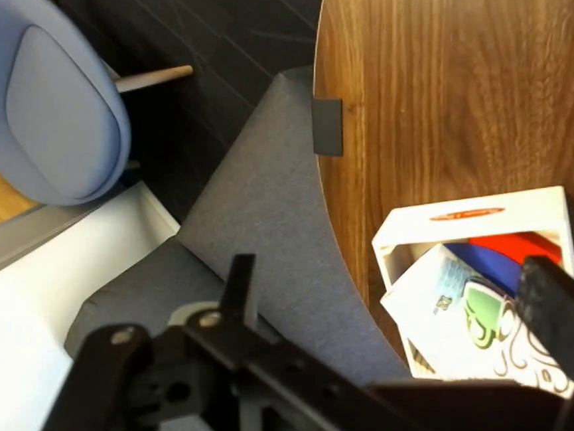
**distance from pixel (563, 107) to the round dark-brown table seen at (463, 115)? I need it in centimetres.**
6.6

**Estimate the camera's range to pixel (140, 305). I need it in centimetres.**
134.3

**Camera distance of the round dark-brown table seen at (463, 115)? I need it in centimetres.**
36.4

**How far is it from pixel (292, 250) over to pixel (140, 305)? I need it in centimetres.**
45.1

**So how far away from us is pixel (563, 107) in this picture? I need it in centimetres.**
33.3

**depth check: pixel (482, 412) vs pixel (21, 258), which is farther**
pixel (21, 258)

